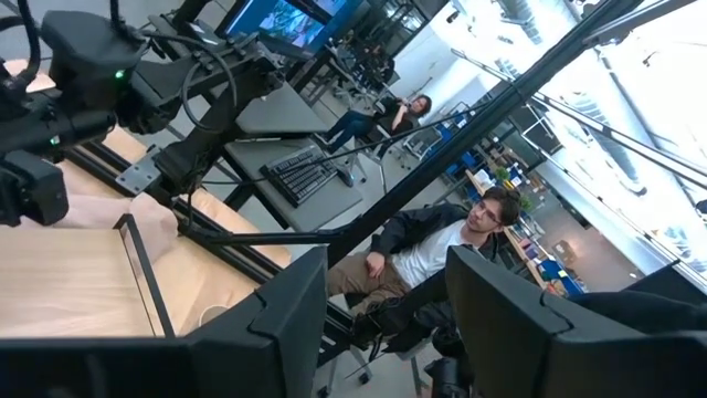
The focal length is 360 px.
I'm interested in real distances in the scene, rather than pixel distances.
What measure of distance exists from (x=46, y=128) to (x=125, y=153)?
0.520 m

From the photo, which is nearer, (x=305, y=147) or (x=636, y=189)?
(x=305, y=147)

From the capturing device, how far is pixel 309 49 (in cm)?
144.7

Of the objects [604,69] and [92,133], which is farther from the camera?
[604,69]

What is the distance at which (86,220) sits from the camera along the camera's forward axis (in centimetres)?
57.0

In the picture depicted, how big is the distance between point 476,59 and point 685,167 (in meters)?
2.863

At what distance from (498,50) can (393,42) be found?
1398mm

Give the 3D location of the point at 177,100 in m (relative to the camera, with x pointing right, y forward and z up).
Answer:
(-0.215, 0.427, 0.123)

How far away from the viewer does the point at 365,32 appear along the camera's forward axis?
15.921 ft

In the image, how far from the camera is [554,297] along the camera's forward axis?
0.072 meters

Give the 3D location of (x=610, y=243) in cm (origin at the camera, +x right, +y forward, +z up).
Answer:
(337.9, 470.9, -55.0)

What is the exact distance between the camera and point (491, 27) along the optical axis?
4.688 m

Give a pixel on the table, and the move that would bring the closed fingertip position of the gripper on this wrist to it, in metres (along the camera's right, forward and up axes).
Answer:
(77,282), offset (-0.331, 0.298, -0.073)

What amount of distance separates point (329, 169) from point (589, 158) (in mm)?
4649

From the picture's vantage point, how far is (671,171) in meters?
2.775

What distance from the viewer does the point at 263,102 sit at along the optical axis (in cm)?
120.3

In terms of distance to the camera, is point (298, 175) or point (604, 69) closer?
point (298, 175)

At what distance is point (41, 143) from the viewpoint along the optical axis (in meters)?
0.312
